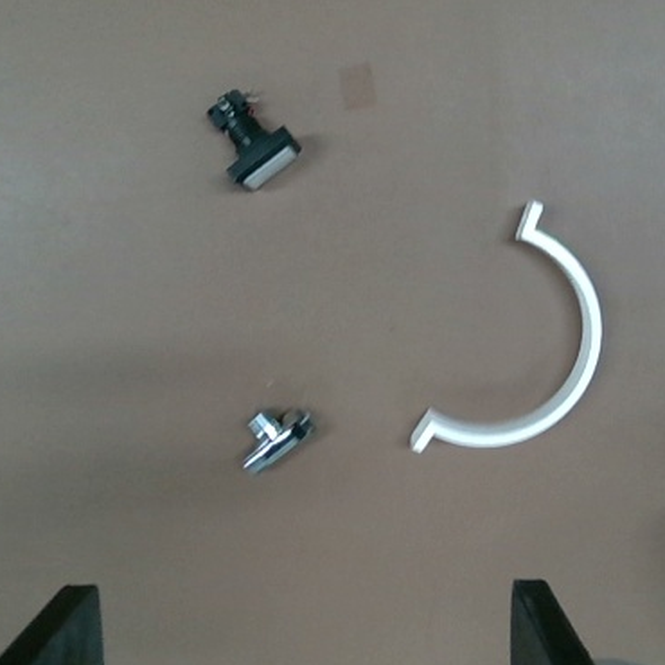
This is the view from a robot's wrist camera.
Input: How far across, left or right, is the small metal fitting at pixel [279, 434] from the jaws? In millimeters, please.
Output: left by 45
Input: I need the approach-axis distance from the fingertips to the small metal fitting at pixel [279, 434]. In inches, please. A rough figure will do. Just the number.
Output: 14
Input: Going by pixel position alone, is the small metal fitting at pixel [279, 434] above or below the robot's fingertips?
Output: above
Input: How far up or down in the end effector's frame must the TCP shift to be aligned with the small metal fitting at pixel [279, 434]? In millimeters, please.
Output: down by 40
